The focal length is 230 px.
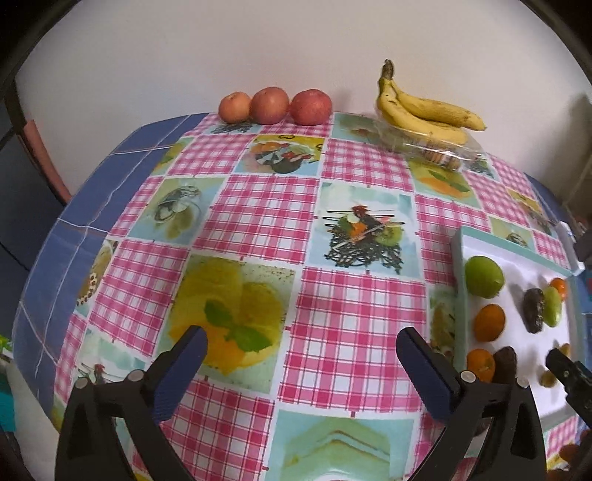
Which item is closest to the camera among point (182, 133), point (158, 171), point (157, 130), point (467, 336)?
point (467, 336)

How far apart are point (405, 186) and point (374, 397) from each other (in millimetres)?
250

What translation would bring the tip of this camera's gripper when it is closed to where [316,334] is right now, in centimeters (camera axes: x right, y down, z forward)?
(1.5, 2.7, 5.2)

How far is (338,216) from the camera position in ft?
0.815

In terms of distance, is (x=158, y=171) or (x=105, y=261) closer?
(x=105, y=261)

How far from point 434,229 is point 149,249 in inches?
13.59

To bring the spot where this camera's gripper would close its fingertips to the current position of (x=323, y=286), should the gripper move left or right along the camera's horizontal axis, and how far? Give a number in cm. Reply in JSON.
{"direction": "right", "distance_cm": 2.2}

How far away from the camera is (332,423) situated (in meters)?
0.142

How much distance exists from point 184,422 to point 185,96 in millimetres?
645

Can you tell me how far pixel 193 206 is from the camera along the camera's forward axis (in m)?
0.265

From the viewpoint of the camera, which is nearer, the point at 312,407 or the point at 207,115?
the point at 312,407

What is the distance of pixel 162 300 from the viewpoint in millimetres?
199

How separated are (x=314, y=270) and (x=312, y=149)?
0.669 ft

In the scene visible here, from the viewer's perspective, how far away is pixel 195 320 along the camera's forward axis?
0.620 ft

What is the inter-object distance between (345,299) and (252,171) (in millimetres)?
210

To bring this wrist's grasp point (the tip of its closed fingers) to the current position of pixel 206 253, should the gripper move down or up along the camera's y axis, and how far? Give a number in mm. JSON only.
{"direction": "up", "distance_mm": 42}

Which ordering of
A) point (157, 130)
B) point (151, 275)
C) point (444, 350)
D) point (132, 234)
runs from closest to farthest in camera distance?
1. point (444, 350)
2. point (151, 275)
3. point (132, 234)
4. point (157, 130)

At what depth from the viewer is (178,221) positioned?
25.3 cm

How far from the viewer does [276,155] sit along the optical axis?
0.306 meters

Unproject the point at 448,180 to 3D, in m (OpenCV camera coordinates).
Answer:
(0.229, -0.123, 0.281)

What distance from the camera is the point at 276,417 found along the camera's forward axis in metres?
0.146

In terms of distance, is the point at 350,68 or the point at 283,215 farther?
the point at 350,68

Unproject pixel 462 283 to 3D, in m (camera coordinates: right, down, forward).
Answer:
(0.152, 0.022, 0.172)

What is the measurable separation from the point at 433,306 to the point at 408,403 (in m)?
0.095

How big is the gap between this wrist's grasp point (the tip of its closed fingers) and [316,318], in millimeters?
63

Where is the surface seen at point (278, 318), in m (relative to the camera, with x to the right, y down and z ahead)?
(-0.019, 0.050, 0.191)

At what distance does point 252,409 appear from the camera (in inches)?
5.87
